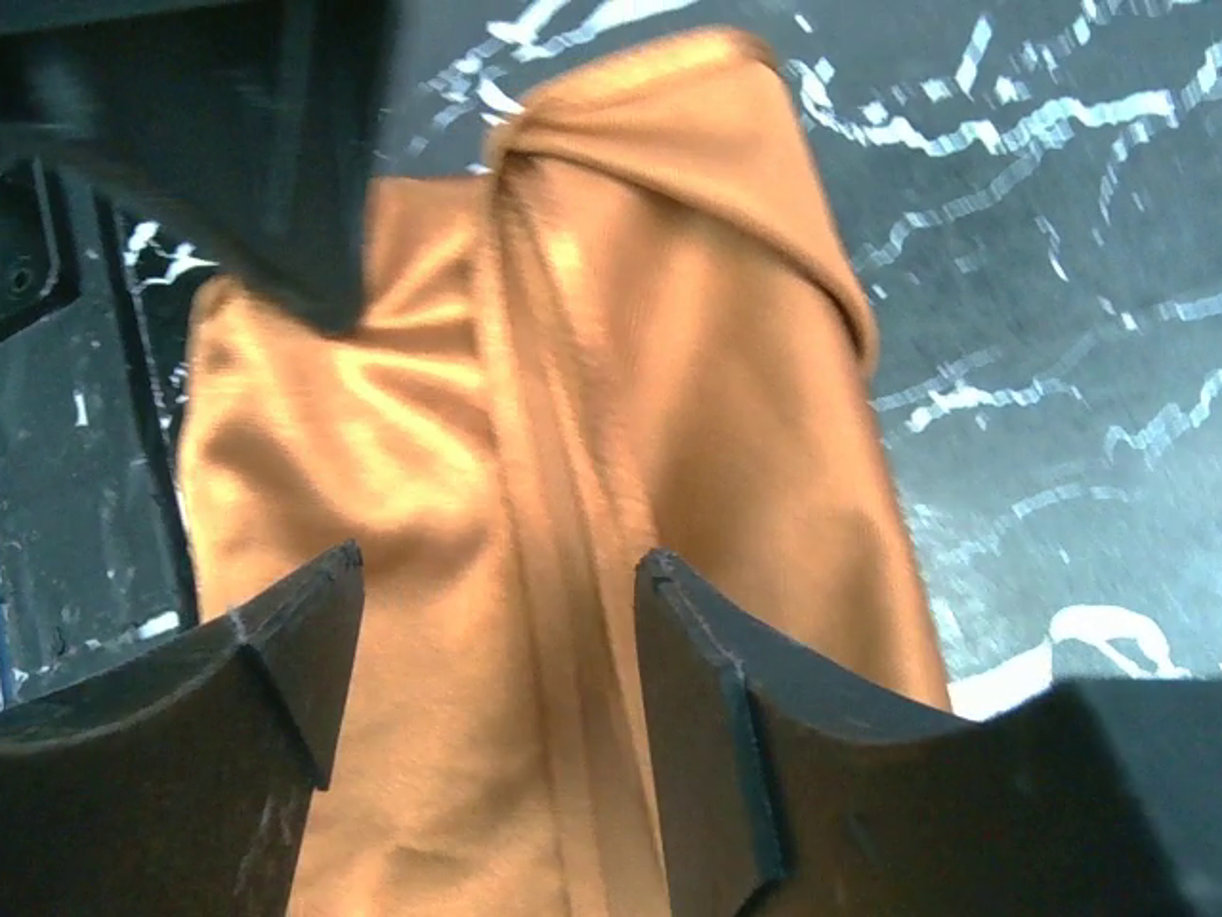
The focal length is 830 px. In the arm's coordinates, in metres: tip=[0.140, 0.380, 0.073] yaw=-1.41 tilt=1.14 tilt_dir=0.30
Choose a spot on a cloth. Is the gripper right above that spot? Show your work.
Cloth: pixel (585, 402)
Where the gripper would land: (558, 588)
Gap right in the picture ≈ 0.011 m
Gap up in the picture ≈ 0.040 m
Picture right, in the arm's axes = (cos(yaw), sin(yaw)) = (cos(-1.41), sin(-1.41)) = (0.160, -0.987)
Picture up, in the arm's axes = (-sin(yaw), cos(yaw)) = (0.987, 0.160)
Move = gap right × picture right + gap up × picture up = 0.011 × (0.160, -0.987) + 0.040 × (0.987, 0.160) = (0.041, -0.004) m
Goal = tip + move = (0.140, 0.380) + (0.041, -0.004) = (0.181, 0.376) m
Length of the move = √(0.041² + (-0.004)²) = 0.041 m
Lined up (within 0.02 m)? 0.041 ≥ 0.02, so no
